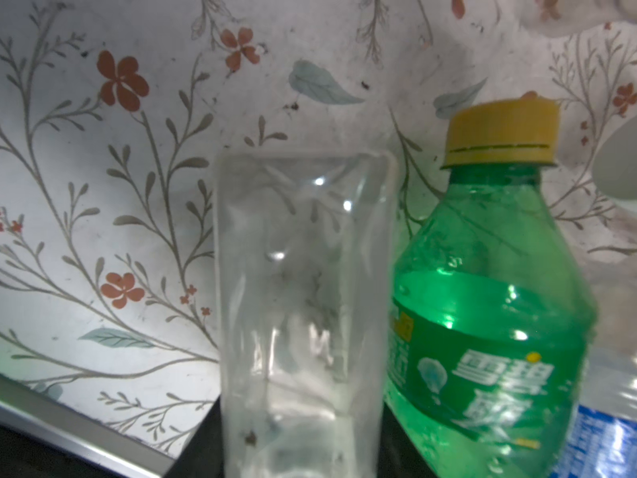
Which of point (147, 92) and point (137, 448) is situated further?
point (137, 448)

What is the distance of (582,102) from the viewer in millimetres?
135

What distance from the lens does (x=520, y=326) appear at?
7.9 cm

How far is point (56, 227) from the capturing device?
0.328 feet

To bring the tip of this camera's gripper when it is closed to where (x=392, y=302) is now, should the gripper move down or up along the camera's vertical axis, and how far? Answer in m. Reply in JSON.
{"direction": "up", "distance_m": 0.029}

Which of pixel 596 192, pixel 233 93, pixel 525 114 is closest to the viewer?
pixel 525 114

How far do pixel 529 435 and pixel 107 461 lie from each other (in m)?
0.175

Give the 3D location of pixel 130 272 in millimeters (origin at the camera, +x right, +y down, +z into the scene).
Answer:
(-81, 13, 109)

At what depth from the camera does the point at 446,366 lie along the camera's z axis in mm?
85

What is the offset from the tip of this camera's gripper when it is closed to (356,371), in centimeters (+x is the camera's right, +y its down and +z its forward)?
(2.4, 0.0, 1.8)

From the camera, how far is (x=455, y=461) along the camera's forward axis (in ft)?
0.288

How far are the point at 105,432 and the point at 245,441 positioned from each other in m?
0.086

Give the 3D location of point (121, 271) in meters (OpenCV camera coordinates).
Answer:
(-0.084, 0.013, 0.108)

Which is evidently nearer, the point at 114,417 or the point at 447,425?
the point at 447,425

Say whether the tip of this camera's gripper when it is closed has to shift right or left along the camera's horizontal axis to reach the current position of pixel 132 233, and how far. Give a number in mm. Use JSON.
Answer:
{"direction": "left", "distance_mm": 69}

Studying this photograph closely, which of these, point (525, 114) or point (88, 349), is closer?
point (525, 114)

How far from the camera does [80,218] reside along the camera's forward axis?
10.1 centimetres

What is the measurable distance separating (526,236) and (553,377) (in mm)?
37

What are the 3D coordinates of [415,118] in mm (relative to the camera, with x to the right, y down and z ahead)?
(42, -49, 121)

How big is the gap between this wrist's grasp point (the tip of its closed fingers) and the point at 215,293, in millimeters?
53

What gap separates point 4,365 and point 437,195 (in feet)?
0.671

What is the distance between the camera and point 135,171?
10.2 cm

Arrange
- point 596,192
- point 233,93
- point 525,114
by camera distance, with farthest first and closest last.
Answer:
1. point 596,192
2. point 233,93
3. point 525,114

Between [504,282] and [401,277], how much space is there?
0.030 metres

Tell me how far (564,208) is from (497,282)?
0.096m

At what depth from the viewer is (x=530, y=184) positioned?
3.50 inches

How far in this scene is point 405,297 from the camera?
9.7 cm
